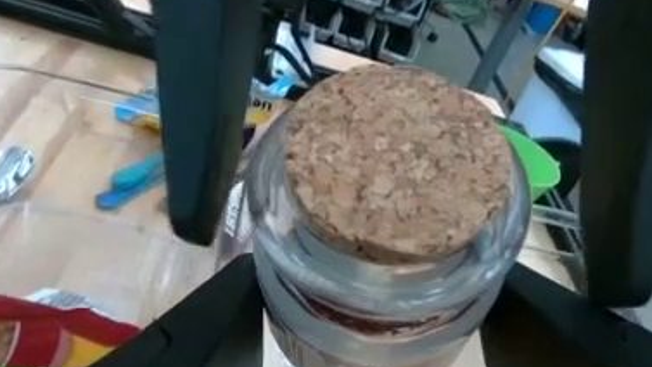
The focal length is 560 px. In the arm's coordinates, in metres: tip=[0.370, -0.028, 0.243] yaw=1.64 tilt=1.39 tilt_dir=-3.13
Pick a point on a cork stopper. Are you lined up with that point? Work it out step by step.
Cork stopper: pixel (398, 149)
Spot straight below the gripper: below the picture
Error right in the picture ≈ -0.010 m
Error up in the picture ≈ -0.017 m (as if seen from straight overhead; perspective puts the point's pixel above the landing spot)
Picture right, in the arm's axes = (cos(yaw), sin(yaw)) = (cos(1.64), sin(1.64)) = (-0.069, 0.998)
Picture up, in the arm's axes = (-sin(yaw), cos(yaw)) = (-0.998, -0.069)
Move = error right * picture right + error up * picture up = -0.010 * (-0.069, 0.998) + (-0.017) * (-0.998, -0.069) = (0.018, -0.009) m
New position = tip + move = (0.370, -0.028) + (0.018, -0.009) = (0.388, -0.037) m
Length of the move = sqrt(0.018^2 + (-0.009)^2) = 0.02012 m
Lined up (within 0.02 m)? 0.02012 >= 0.02, so no
